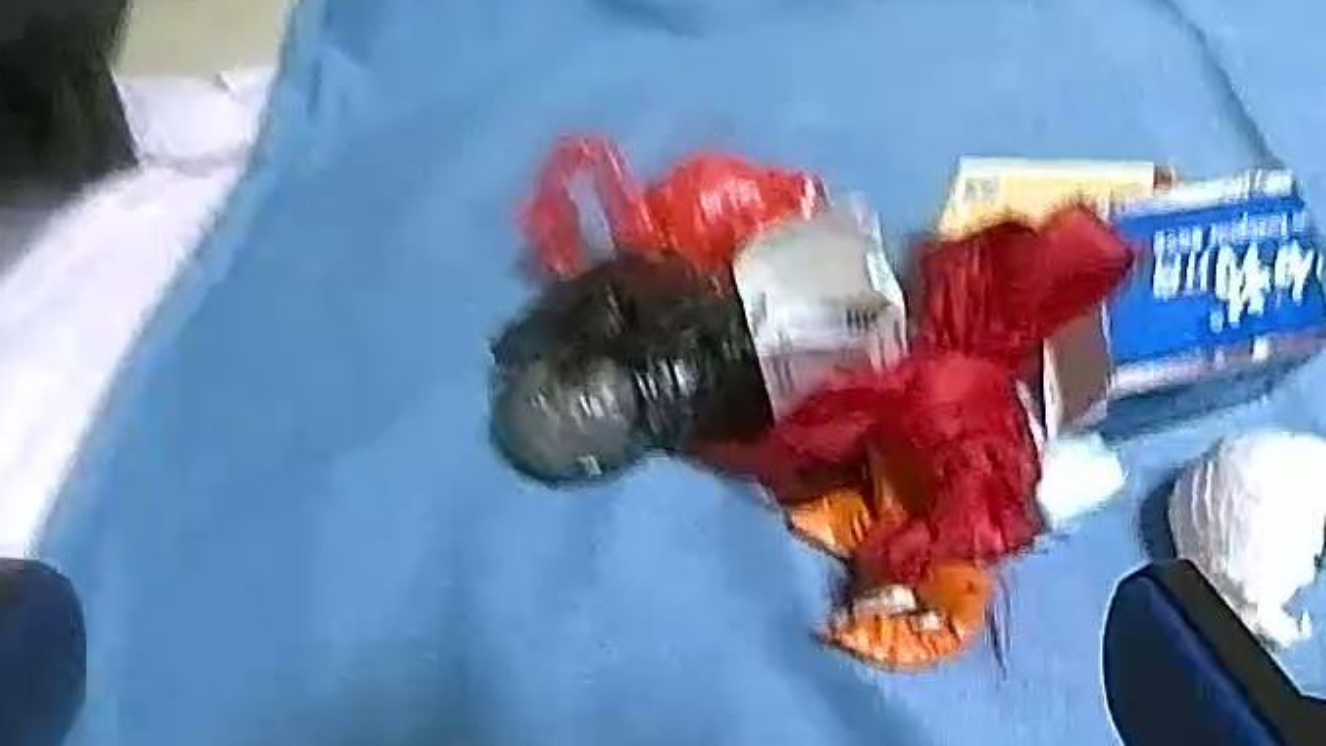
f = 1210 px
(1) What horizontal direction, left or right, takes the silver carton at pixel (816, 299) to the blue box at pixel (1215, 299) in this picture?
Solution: right
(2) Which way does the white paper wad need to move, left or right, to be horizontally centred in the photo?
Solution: left
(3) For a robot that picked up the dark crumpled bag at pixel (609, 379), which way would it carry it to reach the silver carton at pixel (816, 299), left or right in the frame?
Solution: right
